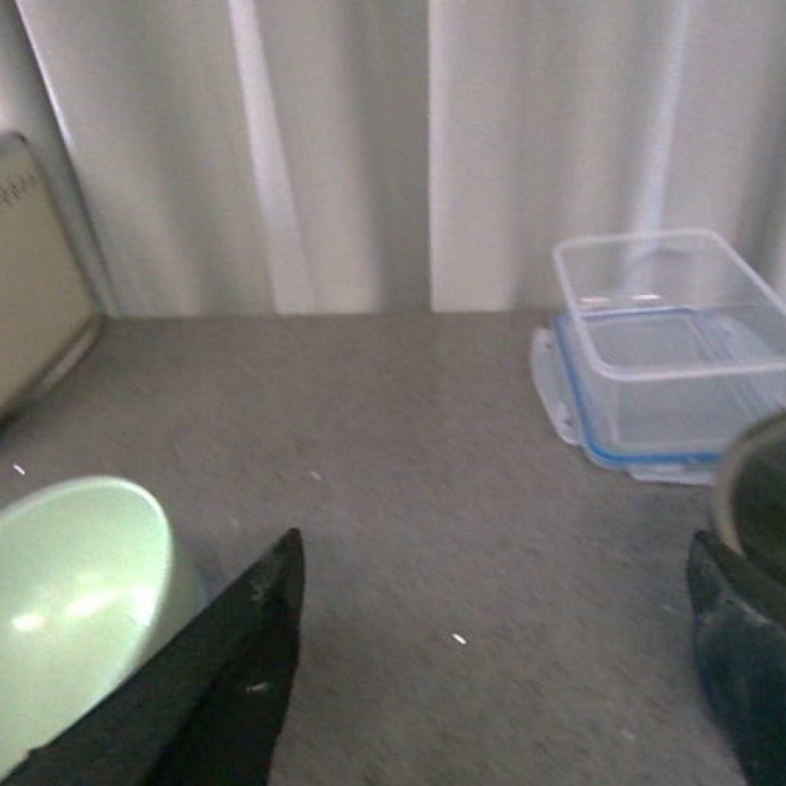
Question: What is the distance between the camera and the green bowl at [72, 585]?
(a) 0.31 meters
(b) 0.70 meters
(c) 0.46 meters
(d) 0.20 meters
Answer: a

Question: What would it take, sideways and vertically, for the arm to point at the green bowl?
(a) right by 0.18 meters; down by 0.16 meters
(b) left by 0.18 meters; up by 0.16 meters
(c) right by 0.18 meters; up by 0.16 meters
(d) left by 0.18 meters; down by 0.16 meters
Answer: d

